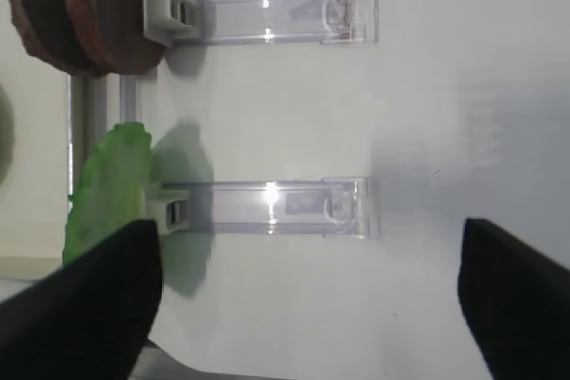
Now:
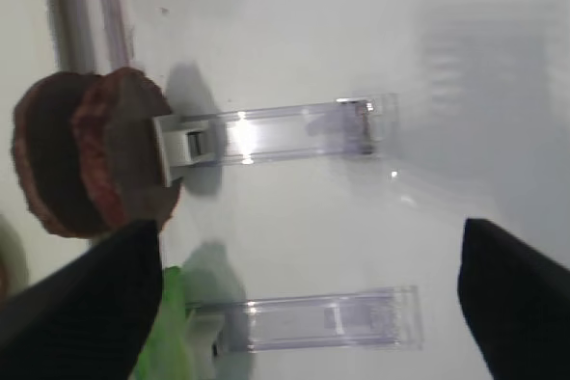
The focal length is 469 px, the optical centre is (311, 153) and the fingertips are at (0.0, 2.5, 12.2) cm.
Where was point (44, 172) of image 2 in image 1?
out of view
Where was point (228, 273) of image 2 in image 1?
[199, 153]
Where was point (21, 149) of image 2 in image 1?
out of view
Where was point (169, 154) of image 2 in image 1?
[149, 5]
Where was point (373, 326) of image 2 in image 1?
[333, 215]
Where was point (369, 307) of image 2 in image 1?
[331, 193]
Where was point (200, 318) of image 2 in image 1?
[165, 192]
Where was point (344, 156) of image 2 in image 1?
[323, 43]
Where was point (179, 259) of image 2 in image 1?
[154, 134]
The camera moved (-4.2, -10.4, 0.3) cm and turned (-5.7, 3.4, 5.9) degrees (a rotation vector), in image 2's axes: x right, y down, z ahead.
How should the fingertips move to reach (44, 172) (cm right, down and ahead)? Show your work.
Match in image 1: out of view, so can't triangulate
Estimated depth ≈ 22.7 cm
Right of the camera ≈ -12.7 cm
Down from the camera ≈ 0.9 cm
From the fingertips = (right, down, depth) − fingertips = (-12.7, 0.9, 22.7) − (0.0, 2.5, 12.2) = (-12.7, -1.6, 10.5) cm
Between the fingers? no
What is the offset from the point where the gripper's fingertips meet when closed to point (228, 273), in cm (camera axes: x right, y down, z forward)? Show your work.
Match in image 1: (199, 153)
Lens distortion: small
Corrected for the turn = (199, 153) rotated by (5.7, -3.4, -5.9) degrees = (167, 119)
Shift in y = 119 − 273 = -154 px
Pixels from centre = 119 − 153 = -34 px
Depth = (focal length × move down − pixels from centre × move ahead) ÷ shift = (469 × (-10.4) − (-34) × 0.3) ÷ (-154) = (-4877.6 − (-10.2)) ÷ (-154) = -4867.4 ÷ (-154) = 31.6 cm
Right of the camera = (x − centre x) × depth ÷ focal length = (228 − 311) × 31.6 ÷ 469 = -5.6 cm
Down from the camera = (y − centre y) × depth ÷ focal length = (273 − 153) × 31.6 ÷ 469 = 8.1 cm
From the fingertips = (right, down, depth) − fingertips = (-5.6, 8.1, 31.6) − (0.0, 2.5, 12.2) = (-5.6, 5.6, 19.4) cm
Between the fingers? no
